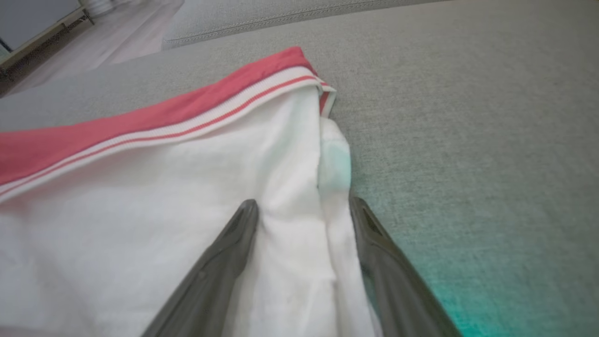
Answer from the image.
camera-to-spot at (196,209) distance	10.3 cm
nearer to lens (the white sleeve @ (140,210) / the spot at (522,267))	the spot at (522,267)
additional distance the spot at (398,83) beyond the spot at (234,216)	4.6 cm
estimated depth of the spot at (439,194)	9.4 cm
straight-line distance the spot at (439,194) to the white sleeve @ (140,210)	13.1 cm
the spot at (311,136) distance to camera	10.6 cm
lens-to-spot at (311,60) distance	17.0 cm
